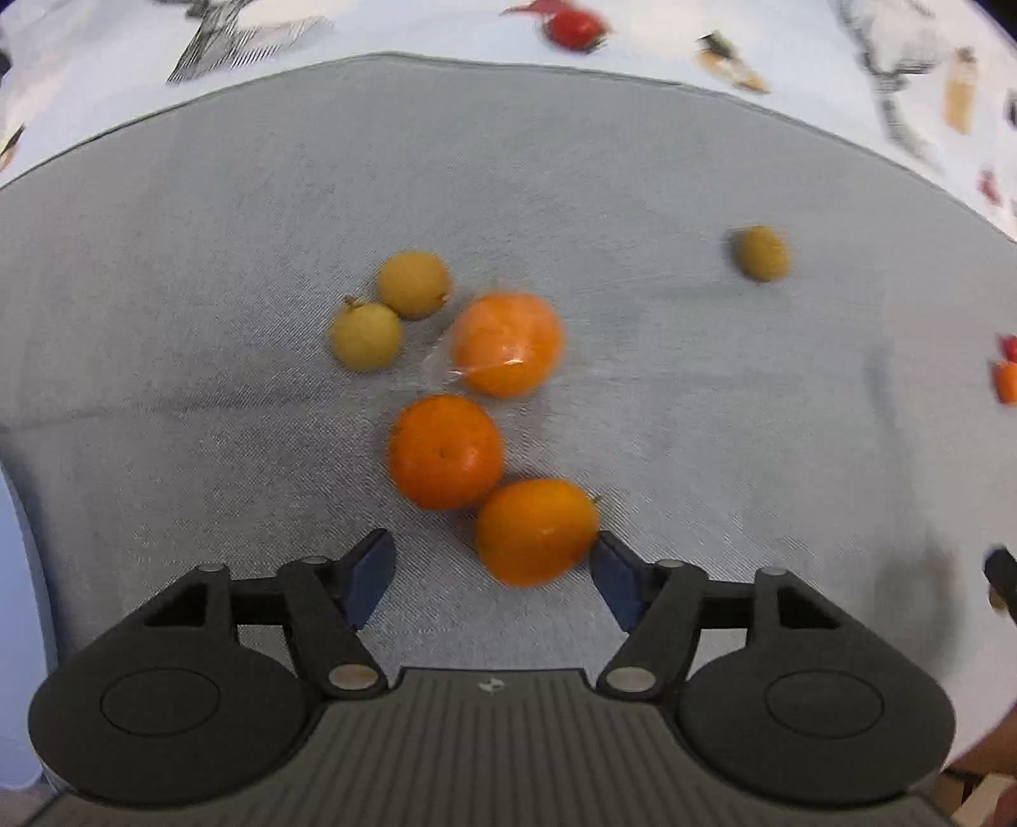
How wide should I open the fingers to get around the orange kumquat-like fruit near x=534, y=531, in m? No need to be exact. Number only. 0.04
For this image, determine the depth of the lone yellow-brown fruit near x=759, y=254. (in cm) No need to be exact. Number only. 19
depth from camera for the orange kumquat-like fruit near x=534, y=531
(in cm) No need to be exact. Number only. 13
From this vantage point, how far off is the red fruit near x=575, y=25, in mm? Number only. 207
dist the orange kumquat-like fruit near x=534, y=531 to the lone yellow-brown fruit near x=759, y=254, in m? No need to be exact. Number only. 0.16
